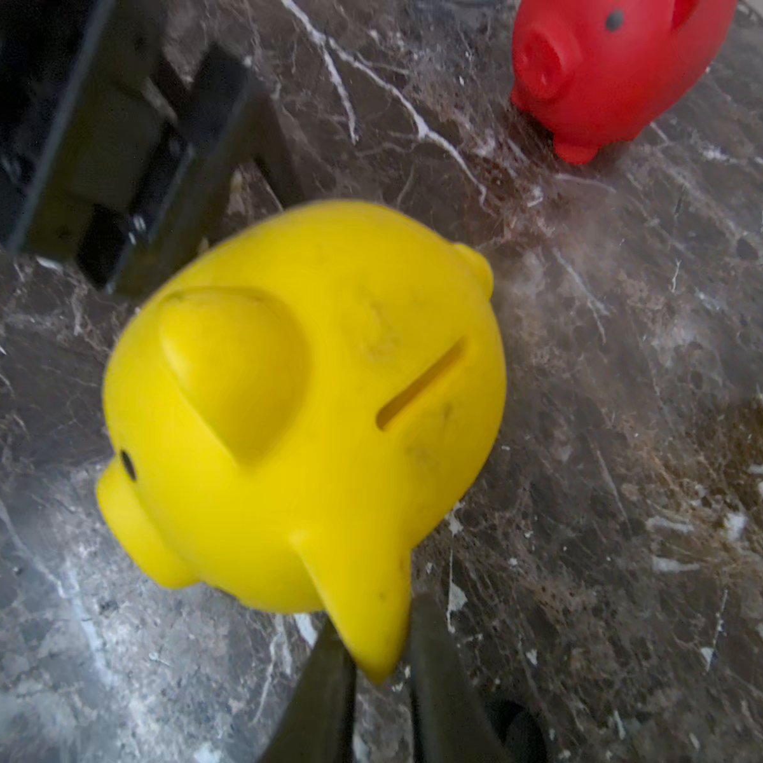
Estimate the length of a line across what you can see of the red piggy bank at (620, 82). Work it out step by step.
Physical size ≈ 9.7 cm
Edge pixels: (514, 82), (695, 82)
Size in the image = 695 - 514 = 181 px
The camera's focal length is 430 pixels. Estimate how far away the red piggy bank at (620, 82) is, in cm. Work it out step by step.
Distance = focal length * physical size / size in the image = 430 * 9.7 / 181 = 23.0 cm
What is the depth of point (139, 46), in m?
0.10
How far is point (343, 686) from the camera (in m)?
0.07
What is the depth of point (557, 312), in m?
0.24
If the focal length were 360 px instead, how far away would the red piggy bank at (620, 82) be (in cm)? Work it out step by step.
Distance = focal length * physical size / size in the image = 360 * 9.7 / 181 = 19.3 cm
